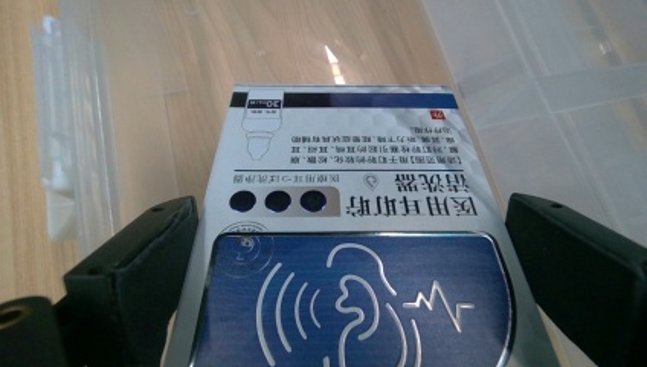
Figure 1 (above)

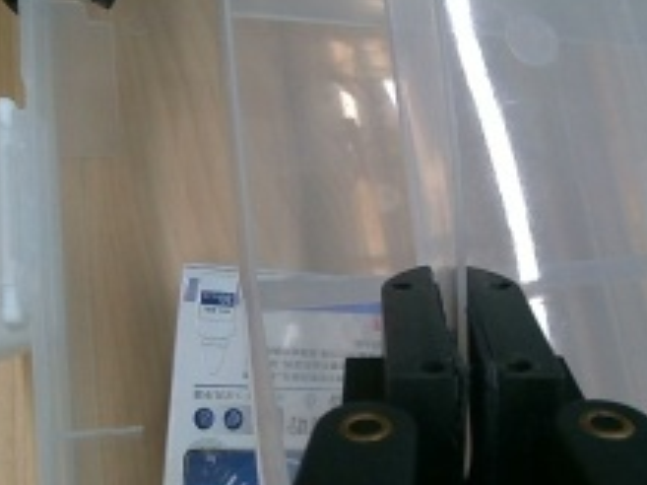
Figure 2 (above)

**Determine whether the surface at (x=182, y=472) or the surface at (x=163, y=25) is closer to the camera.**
the surface at (x=182, y=472)

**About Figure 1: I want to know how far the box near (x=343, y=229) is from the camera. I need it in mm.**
82mm

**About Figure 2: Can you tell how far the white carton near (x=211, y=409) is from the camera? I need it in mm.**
230mm

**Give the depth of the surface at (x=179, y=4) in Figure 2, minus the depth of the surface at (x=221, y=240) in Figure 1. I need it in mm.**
240mm

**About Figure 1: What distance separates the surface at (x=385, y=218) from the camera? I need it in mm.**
84mm

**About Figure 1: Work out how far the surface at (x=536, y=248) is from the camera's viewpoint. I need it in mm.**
77mm

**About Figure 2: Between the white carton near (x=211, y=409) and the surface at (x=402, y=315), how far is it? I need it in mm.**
151mm

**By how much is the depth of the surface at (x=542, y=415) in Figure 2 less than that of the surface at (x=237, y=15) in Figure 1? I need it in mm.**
162mm

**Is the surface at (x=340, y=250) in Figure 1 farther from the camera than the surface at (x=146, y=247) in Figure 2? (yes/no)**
no

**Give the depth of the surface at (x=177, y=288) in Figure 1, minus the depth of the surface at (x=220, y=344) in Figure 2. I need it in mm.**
-165mm

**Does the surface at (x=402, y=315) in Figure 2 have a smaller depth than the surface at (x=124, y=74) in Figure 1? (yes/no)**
yes

